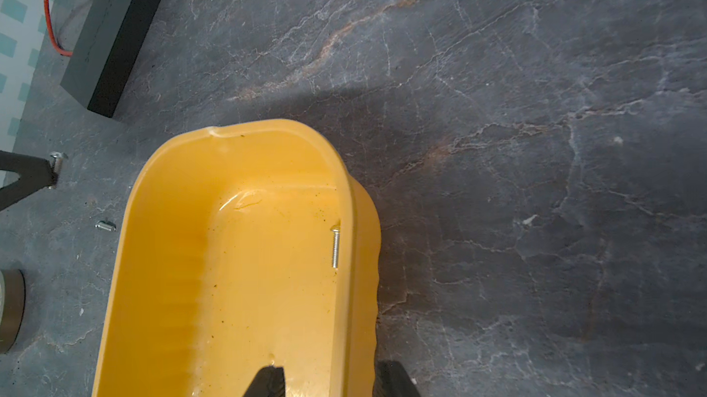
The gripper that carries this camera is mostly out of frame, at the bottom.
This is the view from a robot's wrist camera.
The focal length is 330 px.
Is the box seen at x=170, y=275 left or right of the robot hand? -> left
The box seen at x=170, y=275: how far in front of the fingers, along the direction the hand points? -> 137 mm
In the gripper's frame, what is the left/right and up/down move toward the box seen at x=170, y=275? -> left: 121 mm, down: 68 mm
